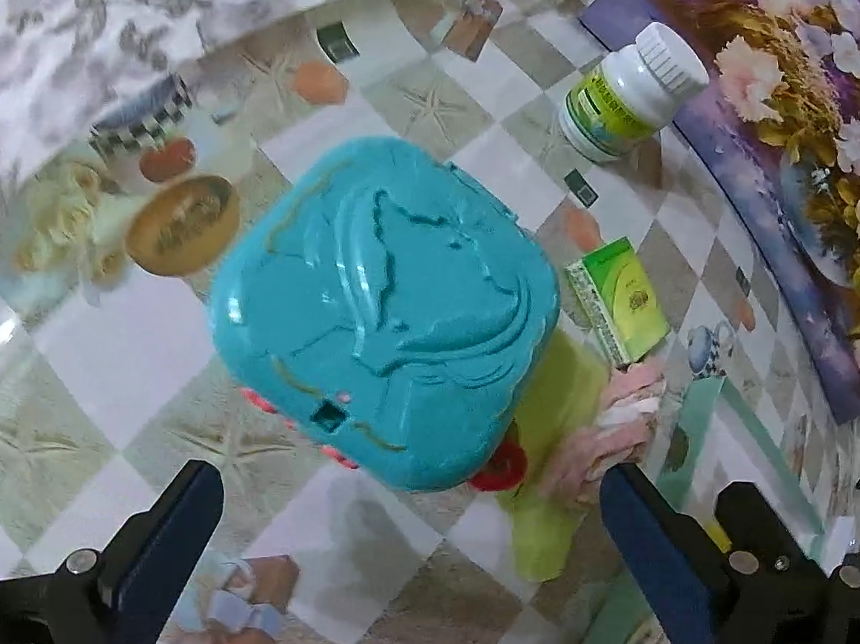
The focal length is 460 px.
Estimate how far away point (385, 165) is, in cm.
11.3
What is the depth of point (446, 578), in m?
0.183
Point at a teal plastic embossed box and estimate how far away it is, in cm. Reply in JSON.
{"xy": [388, 307], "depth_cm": 10.4}
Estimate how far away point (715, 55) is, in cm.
28.7
